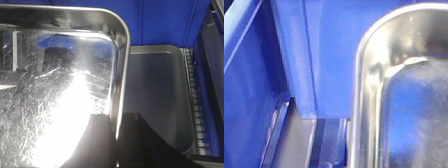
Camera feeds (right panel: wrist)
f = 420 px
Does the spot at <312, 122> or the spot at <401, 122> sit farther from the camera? I think the spot at <312, 122>.
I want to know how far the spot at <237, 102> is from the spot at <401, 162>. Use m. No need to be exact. About 0.18 m, straight-line.
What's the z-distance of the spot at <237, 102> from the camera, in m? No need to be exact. Close to 0.37 m.
